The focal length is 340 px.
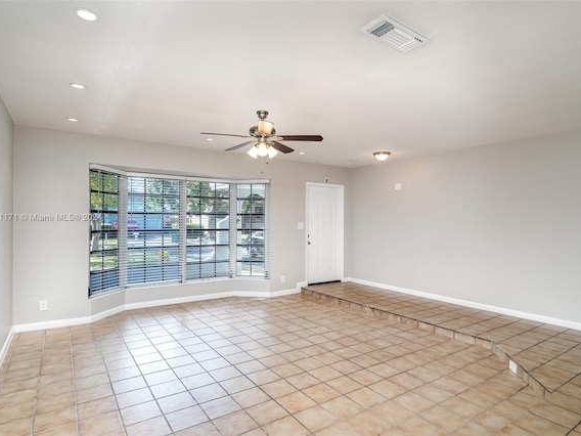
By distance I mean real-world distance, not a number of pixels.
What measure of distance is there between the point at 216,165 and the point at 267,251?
183cm

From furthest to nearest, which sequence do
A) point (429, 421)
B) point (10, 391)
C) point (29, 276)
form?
point (29, 276), point (10, 391), point (429, 421)

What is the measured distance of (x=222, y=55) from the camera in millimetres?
2517

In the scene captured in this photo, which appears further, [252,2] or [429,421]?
[429,421]

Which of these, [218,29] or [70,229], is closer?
[218,29]

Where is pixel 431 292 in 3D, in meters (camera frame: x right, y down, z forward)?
(2.51, 1.32, 5.99)

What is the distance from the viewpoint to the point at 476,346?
156 inches

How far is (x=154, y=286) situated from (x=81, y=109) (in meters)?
3.01

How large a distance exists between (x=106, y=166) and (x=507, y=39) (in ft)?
16.6

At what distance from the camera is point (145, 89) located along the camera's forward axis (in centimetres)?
318

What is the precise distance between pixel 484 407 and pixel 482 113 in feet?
9.57

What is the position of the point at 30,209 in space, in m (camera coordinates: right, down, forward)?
(-3.37, -0.11, 4.49)

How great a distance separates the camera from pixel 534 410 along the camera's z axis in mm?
2597

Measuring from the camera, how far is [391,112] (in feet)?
12.1

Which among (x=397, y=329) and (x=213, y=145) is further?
(x=213, y=145)

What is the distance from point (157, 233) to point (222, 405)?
3.68 meters

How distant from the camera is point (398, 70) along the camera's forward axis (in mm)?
2691

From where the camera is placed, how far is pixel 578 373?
3133mm

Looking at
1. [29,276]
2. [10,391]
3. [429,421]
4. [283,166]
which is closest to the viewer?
[429,421]

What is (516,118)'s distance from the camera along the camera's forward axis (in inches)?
152

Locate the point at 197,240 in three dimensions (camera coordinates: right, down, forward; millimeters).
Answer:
(-1652, 393, 6121)

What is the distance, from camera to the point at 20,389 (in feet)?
9.81

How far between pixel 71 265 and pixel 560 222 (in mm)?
6652
